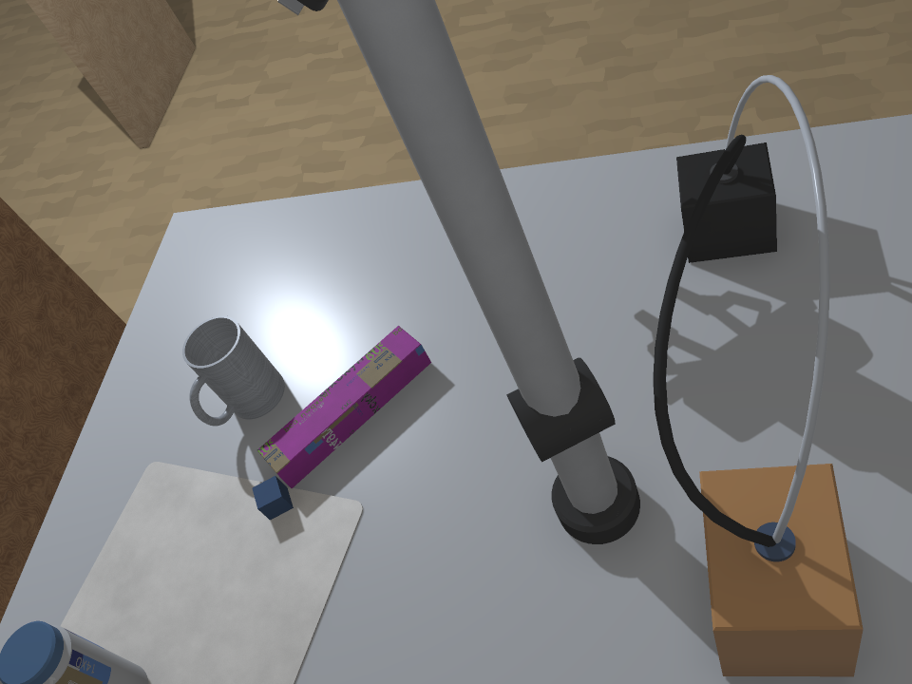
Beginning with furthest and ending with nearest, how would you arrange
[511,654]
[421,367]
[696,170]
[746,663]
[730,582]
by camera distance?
1. [421,367]
2. [696,170]
3. [511,654]
4. [746,663]
5. [730,582]

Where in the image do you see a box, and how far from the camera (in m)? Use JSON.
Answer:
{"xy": [344, 407], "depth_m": 0.940}

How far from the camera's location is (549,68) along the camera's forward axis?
7.433 ft

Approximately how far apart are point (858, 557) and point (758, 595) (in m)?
0.16

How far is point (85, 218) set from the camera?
250.1 centimetres

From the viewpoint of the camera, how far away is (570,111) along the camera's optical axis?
2144mm

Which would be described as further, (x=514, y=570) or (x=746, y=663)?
(x=514, y=570)

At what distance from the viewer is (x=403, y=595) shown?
0.84m

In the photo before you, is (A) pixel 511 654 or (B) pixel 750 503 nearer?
(B) pixel 750 503

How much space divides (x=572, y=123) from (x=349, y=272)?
46.01 inches

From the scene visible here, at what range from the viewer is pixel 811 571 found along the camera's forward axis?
622 millimetres

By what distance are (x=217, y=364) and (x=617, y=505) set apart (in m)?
0.45

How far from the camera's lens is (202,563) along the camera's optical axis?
3.028 feet

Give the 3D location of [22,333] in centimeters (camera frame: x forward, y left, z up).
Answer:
(136.9, 68.0, 1.3)

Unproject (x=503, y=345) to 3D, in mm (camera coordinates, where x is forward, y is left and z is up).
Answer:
(613, -34, -2)

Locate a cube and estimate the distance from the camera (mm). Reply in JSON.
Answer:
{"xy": [272, 498], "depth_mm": 910}

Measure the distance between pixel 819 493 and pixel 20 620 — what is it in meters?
0.83

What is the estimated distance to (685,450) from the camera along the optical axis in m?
0.83

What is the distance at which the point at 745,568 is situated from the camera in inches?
25.07
